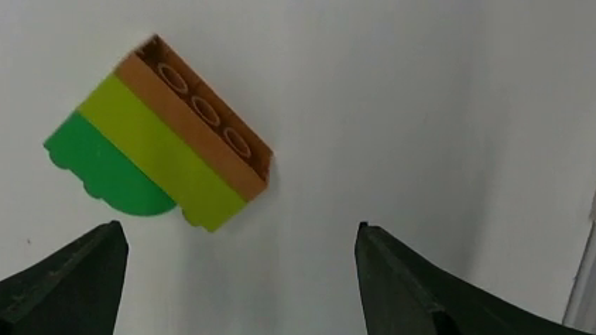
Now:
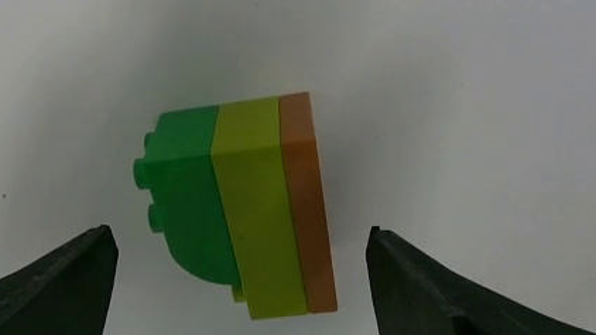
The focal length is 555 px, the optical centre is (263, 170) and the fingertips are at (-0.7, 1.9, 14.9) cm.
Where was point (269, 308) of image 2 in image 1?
[215, 218]
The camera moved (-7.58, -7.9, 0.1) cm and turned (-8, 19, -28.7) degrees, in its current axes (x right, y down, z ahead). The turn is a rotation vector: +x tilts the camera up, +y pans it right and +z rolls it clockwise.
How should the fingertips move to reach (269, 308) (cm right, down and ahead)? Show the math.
Match in image 1: (215, 218)
Lens distortion: small
Without the rotation = (215, 218) rotated by (8, -19, 28.7) degrees = (25, 64)
Parallax in x = 25 - 269 = -244 px
Pixels from centre = 25 - 263 = -238 px
Depth = (focal length × move right - pixels from centre × move ahead) / parallax = (555 × (-7.58) - (-238) × 0.1) / (-244) = (-4206.9 - (-23.8)) / (-244) = -4183.1 / (-244) = 17.1 cm
Right of the camera = (x - centre x) × depth / focal length = (269 - 263) × 17.1 / 555 = 0.2 cm
Down from the camera = (y - centre y) × depth / focal length = (308 - 170) × 17.1 / 555 = 4.3 cm
From the fingertips = (right, down, depth) - fingertips = (0.2, 4.3, 17.1) - (-0.7, 1.9, 14.9) = (0.9, 2.4, 2.2) cm
Between the fingers? no
